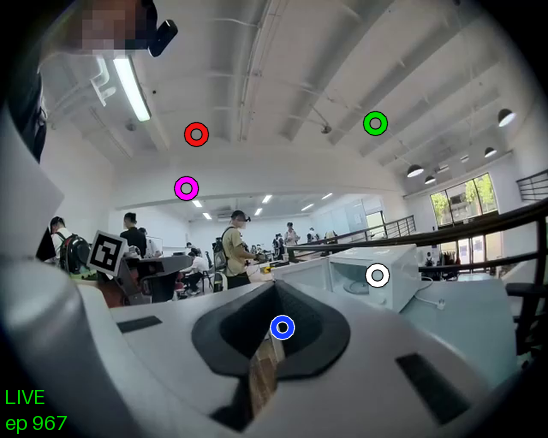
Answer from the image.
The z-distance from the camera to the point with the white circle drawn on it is 0.41 m.
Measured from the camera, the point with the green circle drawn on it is 2.50 m away.
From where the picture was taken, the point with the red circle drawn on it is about 2.15 m away.
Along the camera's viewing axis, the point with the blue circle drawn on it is 0.09 m out.
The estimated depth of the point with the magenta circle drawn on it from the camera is 2.06 m.
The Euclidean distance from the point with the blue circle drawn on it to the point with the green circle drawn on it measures 4.43 m.
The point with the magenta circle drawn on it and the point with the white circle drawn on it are 2.75 m apart.
